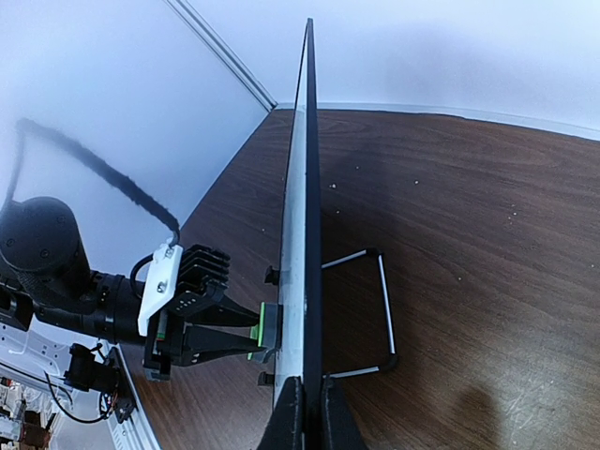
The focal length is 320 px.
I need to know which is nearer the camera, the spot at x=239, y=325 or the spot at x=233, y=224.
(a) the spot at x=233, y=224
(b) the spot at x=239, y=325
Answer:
(b)
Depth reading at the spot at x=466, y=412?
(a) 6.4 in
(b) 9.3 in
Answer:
(b)
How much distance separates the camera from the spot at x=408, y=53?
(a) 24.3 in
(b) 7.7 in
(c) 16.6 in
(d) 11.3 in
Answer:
(c)
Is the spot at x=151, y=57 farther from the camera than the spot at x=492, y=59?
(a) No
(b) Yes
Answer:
(b)
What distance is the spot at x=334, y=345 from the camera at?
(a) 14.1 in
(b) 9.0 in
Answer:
(a)
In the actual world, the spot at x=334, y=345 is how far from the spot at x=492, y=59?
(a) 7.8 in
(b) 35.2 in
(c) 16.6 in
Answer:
(c)
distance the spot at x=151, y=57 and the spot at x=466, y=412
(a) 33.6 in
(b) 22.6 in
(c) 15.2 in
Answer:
(a)
